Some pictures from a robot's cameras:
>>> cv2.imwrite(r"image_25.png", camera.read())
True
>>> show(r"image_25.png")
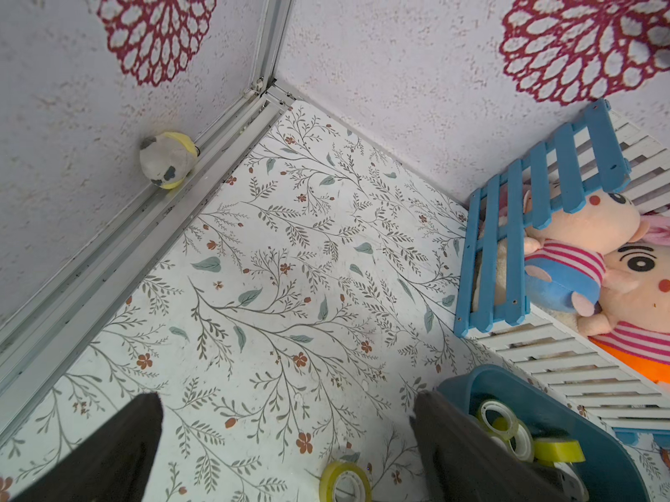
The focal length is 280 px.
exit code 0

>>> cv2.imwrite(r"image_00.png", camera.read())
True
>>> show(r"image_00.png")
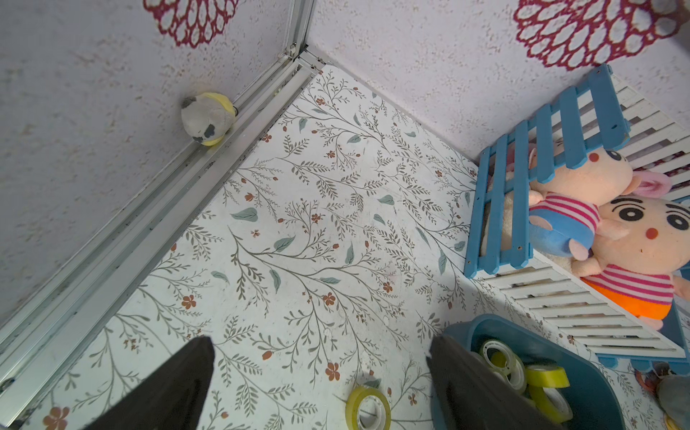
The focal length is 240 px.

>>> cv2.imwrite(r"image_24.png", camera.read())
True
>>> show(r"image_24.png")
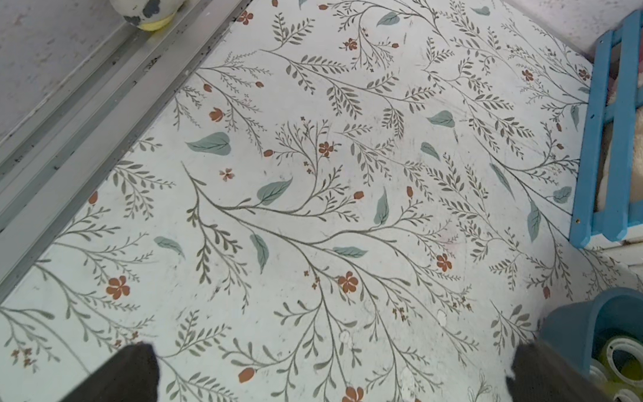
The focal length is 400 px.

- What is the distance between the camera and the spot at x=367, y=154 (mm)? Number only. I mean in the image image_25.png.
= 513
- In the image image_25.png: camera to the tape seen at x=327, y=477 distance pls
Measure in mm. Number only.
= 276
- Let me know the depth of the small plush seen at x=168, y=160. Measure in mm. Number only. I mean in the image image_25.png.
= 318
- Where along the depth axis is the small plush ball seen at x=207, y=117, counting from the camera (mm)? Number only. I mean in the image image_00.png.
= 322
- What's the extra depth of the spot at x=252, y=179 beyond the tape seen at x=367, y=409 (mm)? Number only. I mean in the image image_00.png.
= 62
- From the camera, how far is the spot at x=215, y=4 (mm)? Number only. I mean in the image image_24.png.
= 370
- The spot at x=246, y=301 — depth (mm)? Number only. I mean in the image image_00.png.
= 278
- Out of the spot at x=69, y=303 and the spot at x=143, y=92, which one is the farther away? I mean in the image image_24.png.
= spot at x=143, y=92
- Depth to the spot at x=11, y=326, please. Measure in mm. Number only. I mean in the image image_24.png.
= 263
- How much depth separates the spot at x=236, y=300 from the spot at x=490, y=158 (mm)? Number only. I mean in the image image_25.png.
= 215
